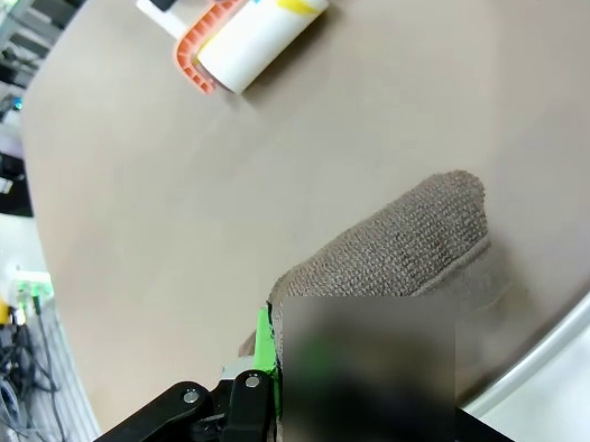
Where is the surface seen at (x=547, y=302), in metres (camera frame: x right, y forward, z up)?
(0.127, 0.175, -0.041)

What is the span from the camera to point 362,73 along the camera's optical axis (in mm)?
243

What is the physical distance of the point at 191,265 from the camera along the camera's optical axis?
29.4 centimetres

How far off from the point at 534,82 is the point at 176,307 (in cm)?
28.4

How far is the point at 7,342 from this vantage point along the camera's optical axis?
649 mm

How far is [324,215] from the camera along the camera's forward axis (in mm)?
242

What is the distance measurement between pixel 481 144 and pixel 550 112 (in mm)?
44

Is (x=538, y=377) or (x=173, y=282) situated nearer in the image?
(x=538, y=377)

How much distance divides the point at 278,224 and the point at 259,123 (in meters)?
0.074

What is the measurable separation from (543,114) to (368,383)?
6.99 inches

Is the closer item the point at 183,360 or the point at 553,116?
the point at 553,116

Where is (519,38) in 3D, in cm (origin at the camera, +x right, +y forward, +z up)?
(13.2, 19.5, 10.4)

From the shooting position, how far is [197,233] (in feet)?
0.966

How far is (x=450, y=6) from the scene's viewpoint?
0.719 ft

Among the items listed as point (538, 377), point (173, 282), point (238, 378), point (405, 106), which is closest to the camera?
point (238, 378)

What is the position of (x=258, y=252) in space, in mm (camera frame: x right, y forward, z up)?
(-23, 263, -21)

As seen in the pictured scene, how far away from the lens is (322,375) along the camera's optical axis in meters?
0.092

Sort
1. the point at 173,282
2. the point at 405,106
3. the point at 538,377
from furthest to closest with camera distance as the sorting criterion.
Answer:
the point at 173,282 → the point at 405,106 → the point at 538,377

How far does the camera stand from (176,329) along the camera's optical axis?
0.959ft

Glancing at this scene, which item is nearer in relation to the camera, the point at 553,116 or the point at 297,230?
the point at 553,116

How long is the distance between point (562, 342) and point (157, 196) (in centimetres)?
30.4

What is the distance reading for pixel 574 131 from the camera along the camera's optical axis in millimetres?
176

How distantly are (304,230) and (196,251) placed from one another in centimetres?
9.1
